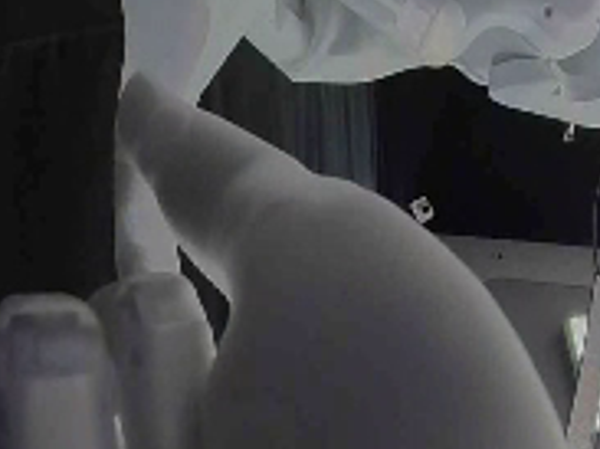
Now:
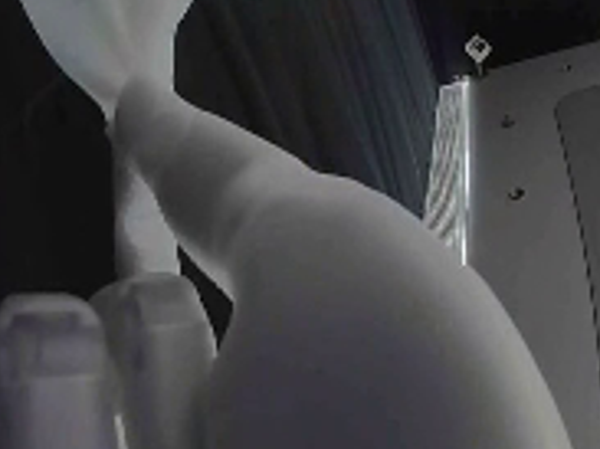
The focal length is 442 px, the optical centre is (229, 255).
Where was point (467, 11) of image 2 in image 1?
[416, 177]
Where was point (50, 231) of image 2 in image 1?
out of view
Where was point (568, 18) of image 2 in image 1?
[511, 212]
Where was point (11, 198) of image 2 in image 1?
out of view
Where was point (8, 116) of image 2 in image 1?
out of view
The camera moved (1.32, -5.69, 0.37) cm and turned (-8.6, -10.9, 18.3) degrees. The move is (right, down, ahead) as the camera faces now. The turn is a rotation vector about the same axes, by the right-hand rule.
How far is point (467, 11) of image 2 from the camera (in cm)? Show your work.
Match in image 1: (416, 177)
Lens distortion: too large to triangulate
Estimated depth ~ 238.7 cm
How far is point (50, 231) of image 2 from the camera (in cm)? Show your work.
Match in image 1: out of view, so can't triangulate
Estimated depth ~ 55.9 cm
